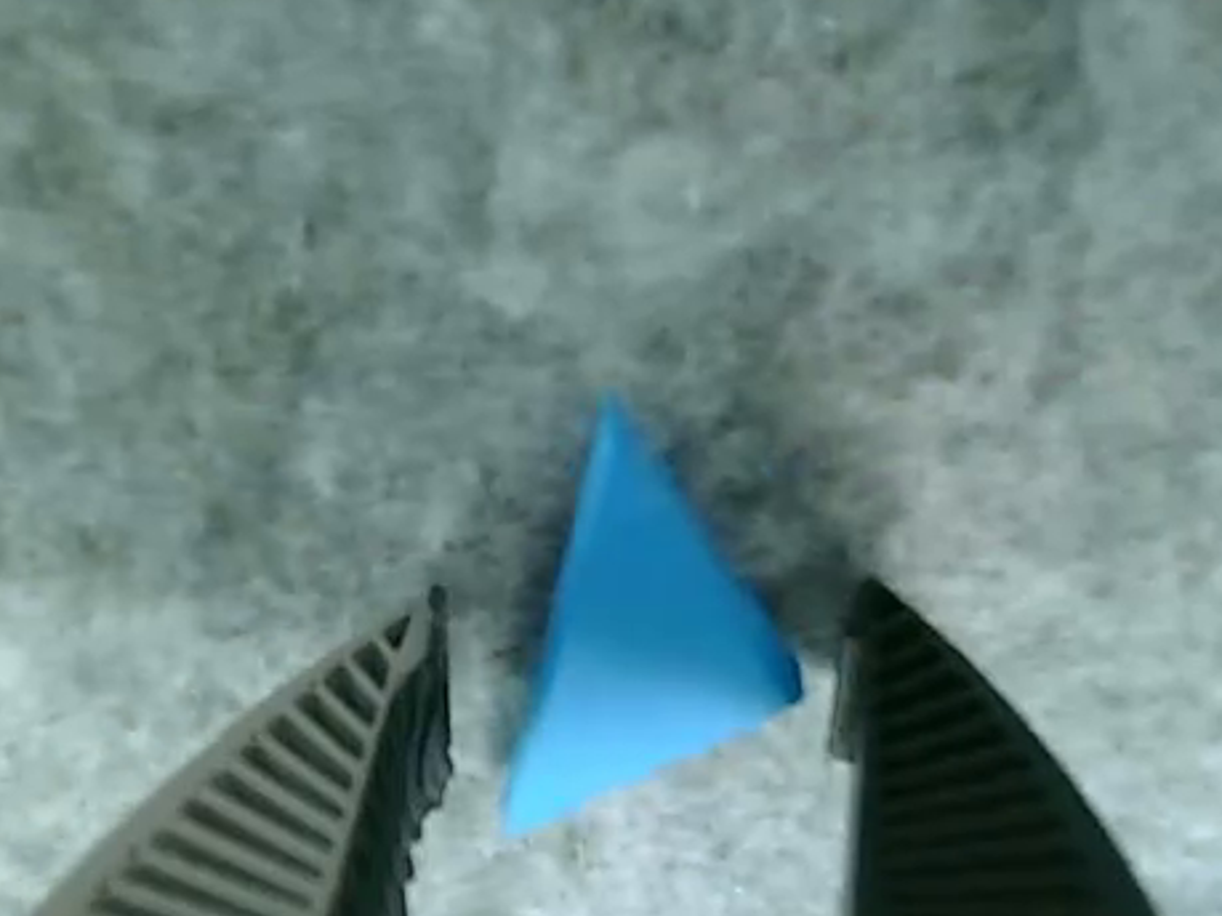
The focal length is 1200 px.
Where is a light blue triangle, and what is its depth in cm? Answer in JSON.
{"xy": [629, 571], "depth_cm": 11.0}
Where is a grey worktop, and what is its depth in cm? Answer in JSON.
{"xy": [49, 158], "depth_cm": 10.4}
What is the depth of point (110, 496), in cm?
11.8
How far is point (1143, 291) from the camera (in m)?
0.107
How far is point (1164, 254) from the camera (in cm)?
10.6
